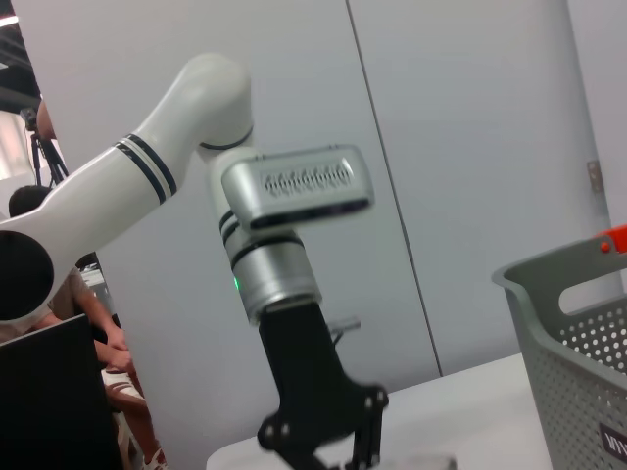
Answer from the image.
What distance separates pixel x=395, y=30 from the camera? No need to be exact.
76 centimeters
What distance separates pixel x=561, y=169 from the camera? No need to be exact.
80 centimeters
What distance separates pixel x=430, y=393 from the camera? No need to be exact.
75 centimeters
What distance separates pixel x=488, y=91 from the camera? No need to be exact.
78 centimeters
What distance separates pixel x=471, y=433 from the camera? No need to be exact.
63 centimeters
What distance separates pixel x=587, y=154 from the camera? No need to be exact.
79 centimeters
